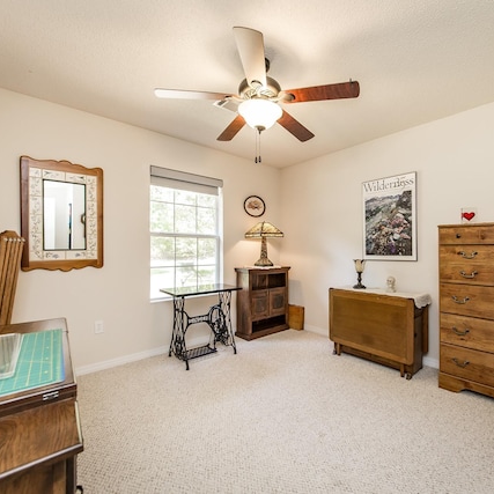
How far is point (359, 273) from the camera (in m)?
3.426
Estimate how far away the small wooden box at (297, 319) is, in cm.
429.7
